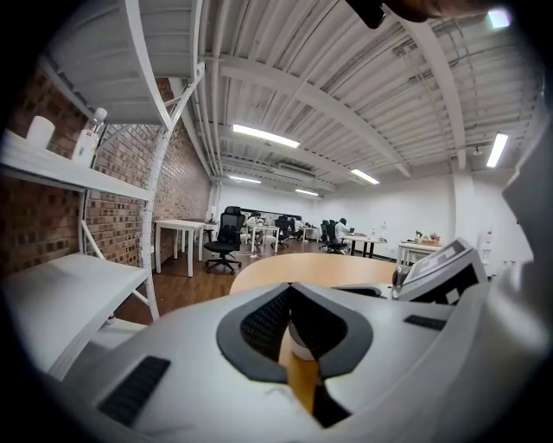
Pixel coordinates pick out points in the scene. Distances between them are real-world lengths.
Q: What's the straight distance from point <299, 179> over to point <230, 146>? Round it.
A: 2.6 m
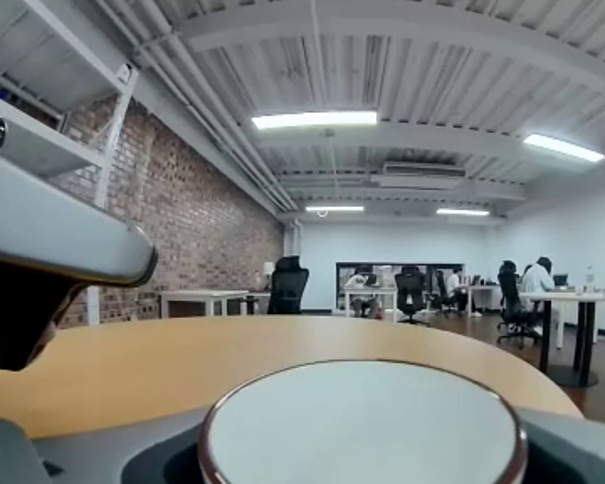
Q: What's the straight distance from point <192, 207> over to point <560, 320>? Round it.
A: 4.5 m
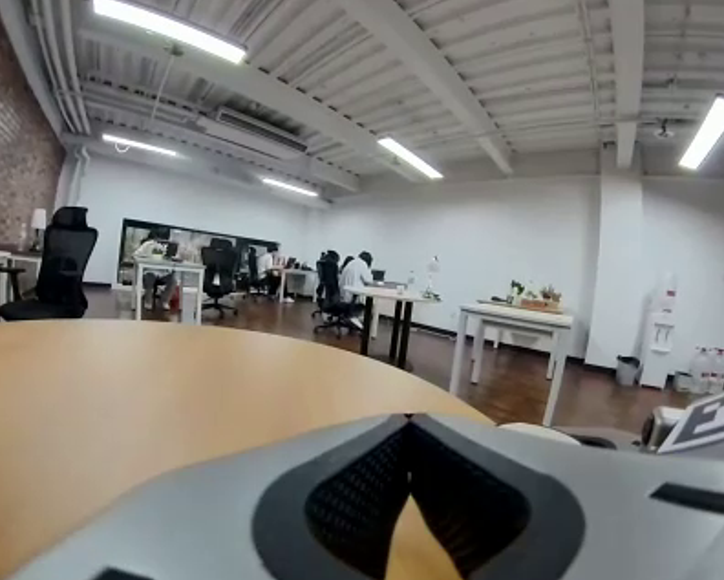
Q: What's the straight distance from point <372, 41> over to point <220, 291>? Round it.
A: 3.5 m
